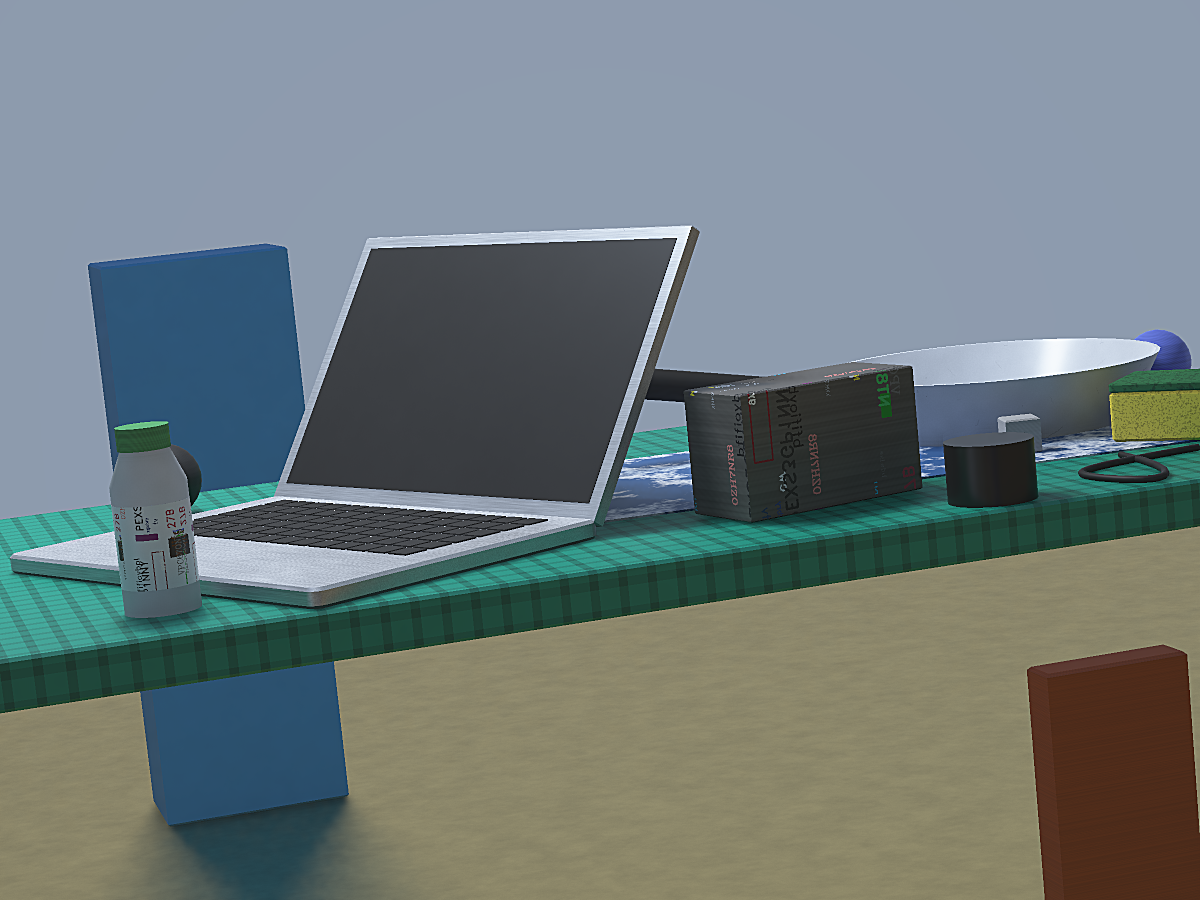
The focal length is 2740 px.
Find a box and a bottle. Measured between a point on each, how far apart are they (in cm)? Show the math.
Box: pixel (803, 440), depth ≈ 164.2 cm
Bottle: pixel (153, 524), depth ≈ 151.2 cm
Offset in the image plane ≈ 37.1 cm
Depth offset = 164.2 − 151.2 = 13.0 cm
Total distance = √(offset in the image plane² + depth offset²) = √(37.1² + 13.0²) = 39.3 cm
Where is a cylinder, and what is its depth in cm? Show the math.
Pixel: (990, 469)
Edges: (945, 473), (1035, 466)
Apparent span = √((1035 − 945)² + (473 − 466)²) = 90 px
Physical span ≈ 5.3 cm
Distance from the camera = focal length × physical span ÷ apparent span = 2740 × 5.3 ÷ 90 = 161.4 cm
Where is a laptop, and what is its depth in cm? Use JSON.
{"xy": [445, 418], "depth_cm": 176.7}
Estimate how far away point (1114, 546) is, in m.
6.446
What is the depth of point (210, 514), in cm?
180.5
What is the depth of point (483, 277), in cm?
180.0
